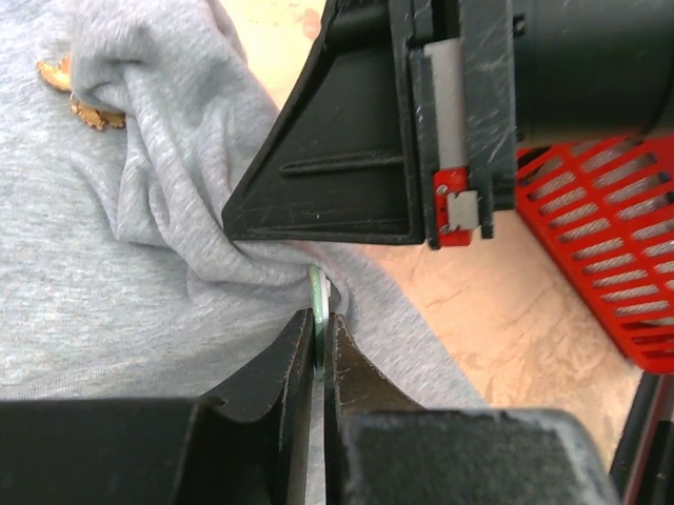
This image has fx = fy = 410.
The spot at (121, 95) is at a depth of 6.7 inches.
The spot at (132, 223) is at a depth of 6.7 inches.
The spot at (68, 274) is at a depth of 6.6 inches.
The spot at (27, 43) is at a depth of 7.7 inches.
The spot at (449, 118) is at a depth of 3.8 inches.
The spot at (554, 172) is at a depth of 12.4 inches.
